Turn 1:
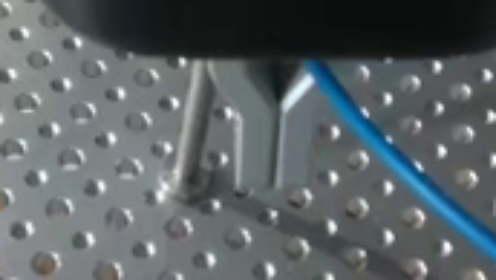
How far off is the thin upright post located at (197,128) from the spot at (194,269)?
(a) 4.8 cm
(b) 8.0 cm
a

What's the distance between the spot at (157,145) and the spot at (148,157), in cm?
0.6 cm.

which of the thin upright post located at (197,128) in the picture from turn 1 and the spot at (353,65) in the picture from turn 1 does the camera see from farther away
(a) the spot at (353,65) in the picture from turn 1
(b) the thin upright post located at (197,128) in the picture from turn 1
a

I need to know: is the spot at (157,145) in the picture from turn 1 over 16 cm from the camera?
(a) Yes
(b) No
a

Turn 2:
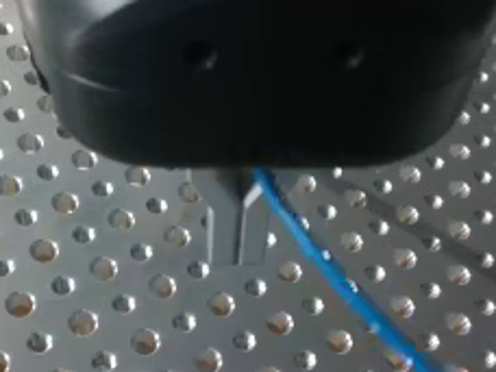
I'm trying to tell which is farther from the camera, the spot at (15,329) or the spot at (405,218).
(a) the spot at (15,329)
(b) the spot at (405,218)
b

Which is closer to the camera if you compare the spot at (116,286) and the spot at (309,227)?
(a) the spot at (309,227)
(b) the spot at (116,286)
b

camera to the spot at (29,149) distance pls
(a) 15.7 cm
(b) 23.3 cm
b

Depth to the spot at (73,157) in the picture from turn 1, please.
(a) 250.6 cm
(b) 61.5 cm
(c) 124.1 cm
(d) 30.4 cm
d

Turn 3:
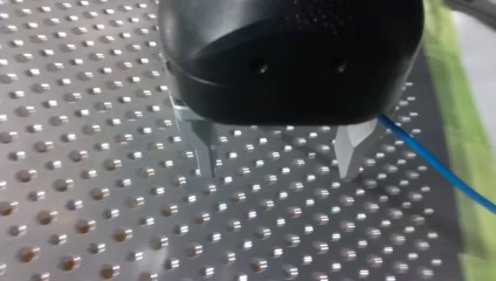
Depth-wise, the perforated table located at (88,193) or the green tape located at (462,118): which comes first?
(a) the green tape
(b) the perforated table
b

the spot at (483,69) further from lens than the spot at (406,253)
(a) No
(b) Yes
b

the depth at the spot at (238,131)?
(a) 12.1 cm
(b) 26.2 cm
b

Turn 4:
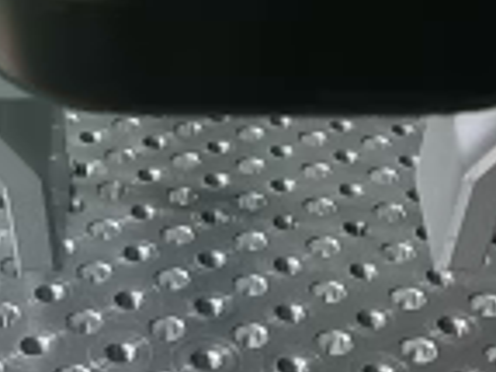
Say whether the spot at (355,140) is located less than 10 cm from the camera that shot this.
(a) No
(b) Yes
a

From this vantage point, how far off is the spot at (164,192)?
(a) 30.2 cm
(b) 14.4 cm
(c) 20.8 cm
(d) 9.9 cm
a

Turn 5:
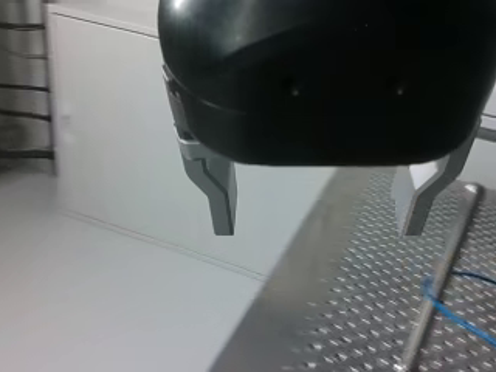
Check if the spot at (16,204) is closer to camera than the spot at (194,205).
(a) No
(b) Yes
a

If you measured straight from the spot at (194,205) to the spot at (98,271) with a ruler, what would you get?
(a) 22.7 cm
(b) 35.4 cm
b

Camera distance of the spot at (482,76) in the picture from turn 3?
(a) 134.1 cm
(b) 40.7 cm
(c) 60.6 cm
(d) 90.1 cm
b

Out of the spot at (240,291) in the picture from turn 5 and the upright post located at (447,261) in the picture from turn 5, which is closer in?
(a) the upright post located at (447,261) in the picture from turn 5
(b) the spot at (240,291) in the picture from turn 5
a

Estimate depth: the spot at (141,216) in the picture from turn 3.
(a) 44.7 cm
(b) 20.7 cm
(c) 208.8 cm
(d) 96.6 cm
b

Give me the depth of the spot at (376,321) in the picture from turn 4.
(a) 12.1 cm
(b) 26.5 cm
b

